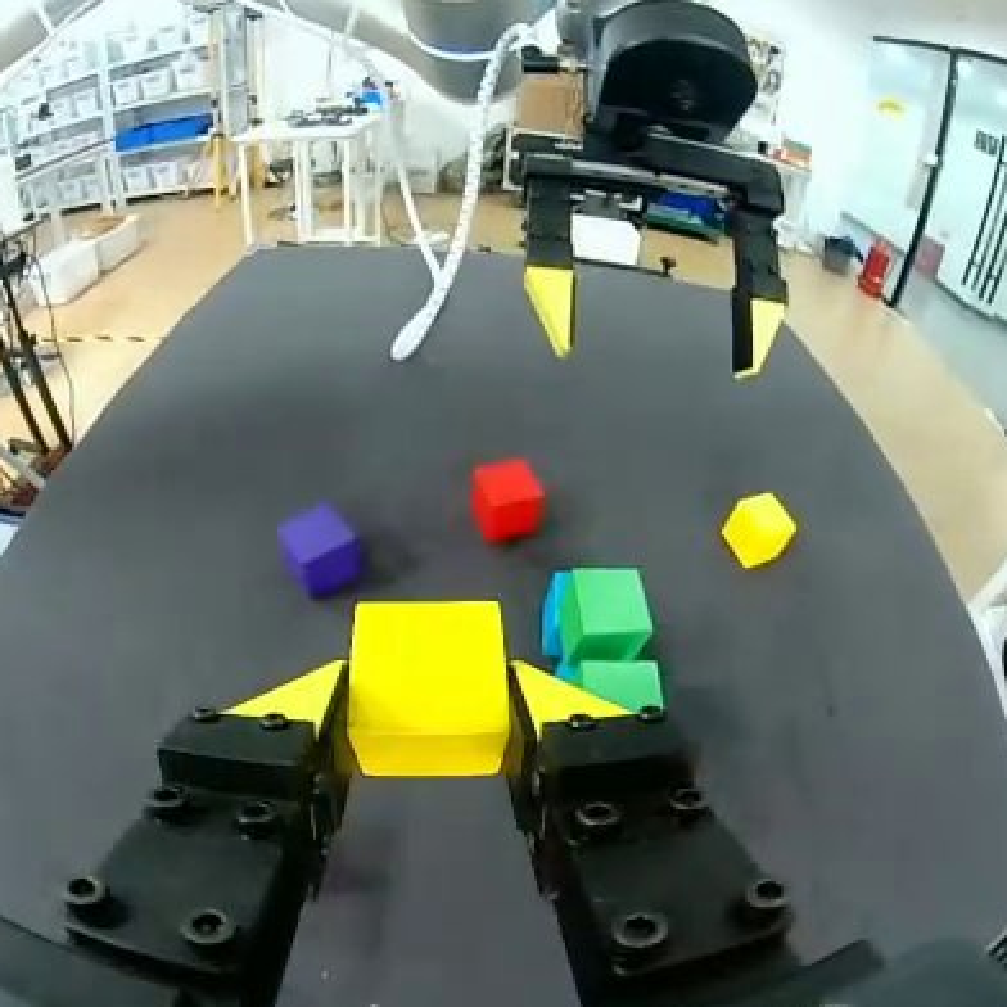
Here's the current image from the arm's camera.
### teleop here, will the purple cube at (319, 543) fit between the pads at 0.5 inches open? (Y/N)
N

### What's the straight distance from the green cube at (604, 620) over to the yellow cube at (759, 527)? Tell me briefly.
Around 5.8 inches, point to point.

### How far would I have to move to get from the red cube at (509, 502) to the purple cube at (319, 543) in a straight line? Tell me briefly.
Roughly 3.9 inches in a straight line.

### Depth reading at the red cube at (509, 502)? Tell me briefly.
11.1 inches.

